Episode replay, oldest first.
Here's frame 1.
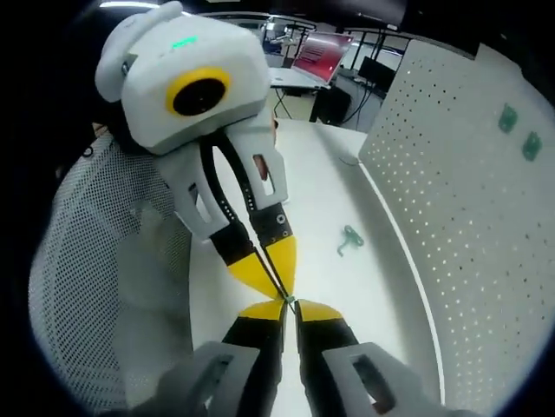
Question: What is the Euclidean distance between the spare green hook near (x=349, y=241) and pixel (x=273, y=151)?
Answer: Roughly 23.2 centimeters

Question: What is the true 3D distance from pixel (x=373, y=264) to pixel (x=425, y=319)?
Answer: Roughly 16.2 centimeters

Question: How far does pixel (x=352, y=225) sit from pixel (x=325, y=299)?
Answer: Roughly 14.9 centimeters

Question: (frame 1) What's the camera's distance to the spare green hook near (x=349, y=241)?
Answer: Roughly 29.5 centimeters

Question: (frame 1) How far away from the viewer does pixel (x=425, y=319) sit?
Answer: Roughly 22.0 centimeters

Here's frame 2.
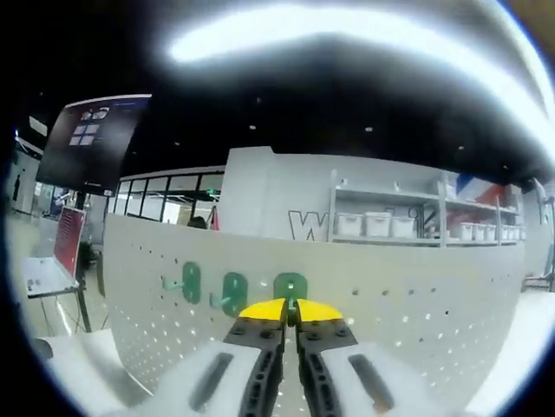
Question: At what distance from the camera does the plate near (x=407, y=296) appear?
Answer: Roughly 12.0 centimeters

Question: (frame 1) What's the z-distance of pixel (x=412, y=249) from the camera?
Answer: Roughly 29.0 centimeters

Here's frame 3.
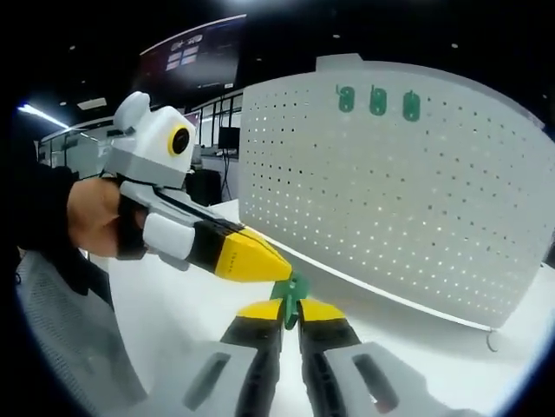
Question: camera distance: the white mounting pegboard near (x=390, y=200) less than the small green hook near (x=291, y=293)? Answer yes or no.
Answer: No

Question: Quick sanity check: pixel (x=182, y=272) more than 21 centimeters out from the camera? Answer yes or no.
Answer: Yes

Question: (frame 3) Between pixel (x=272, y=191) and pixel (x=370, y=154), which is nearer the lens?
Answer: Pixel (x=370, y=154)

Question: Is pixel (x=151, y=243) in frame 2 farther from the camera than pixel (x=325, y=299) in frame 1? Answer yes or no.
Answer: No

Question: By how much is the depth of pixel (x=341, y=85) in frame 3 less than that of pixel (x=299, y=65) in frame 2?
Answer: 121.1 centimeters

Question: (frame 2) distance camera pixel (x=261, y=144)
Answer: Roughly 286.4 centimeters

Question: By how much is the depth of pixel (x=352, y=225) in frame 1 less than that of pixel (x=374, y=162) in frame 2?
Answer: 230.5 centimeters

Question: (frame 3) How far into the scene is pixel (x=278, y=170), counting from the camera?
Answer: Roughly 36.9 centimeters

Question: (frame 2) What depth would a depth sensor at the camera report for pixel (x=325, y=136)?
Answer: Roughly 248.5 centimeters

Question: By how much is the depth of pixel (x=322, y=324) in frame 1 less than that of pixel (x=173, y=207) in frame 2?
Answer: 359.8 centimeters

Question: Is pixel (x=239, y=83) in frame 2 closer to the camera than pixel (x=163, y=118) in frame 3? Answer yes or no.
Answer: No

